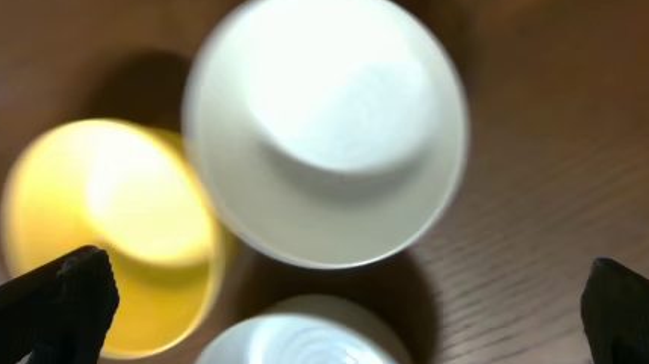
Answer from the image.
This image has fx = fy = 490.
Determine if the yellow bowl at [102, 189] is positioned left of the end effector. Yes
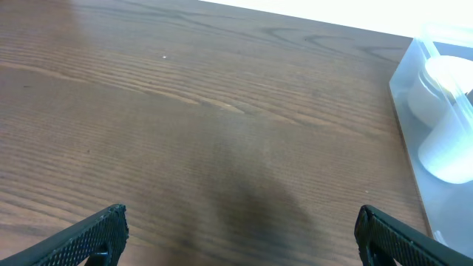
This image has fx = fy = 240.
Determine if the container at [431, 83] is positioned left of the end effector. No
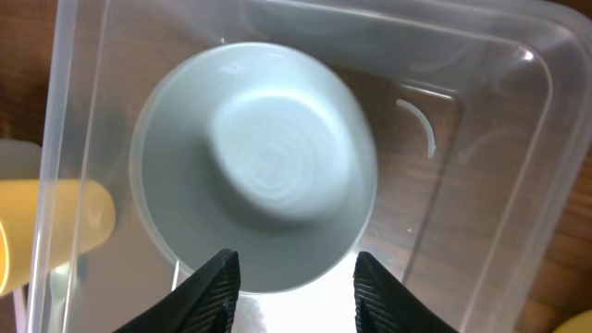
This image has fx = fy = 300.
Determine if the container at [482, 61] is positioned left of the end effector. No
